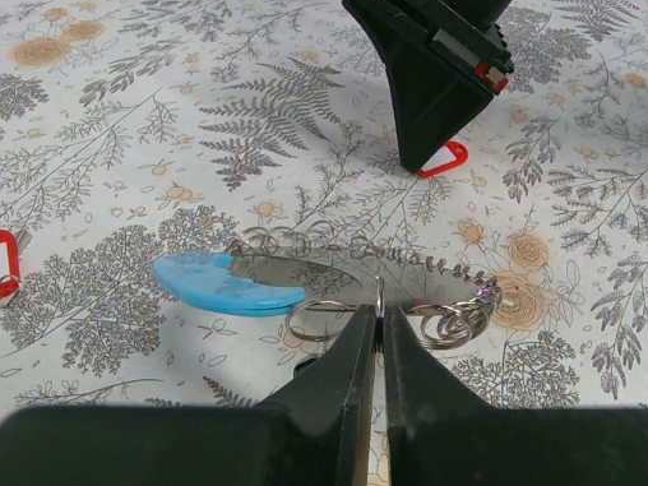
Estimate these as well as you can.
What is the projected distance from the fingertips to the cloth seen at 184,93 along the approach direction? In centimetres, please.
25.6 centimetres.
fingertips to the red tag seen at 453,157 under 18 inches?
Yes.
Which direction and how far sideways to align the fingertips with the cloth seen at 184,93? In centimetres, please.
Left by 15.3 centimetres.
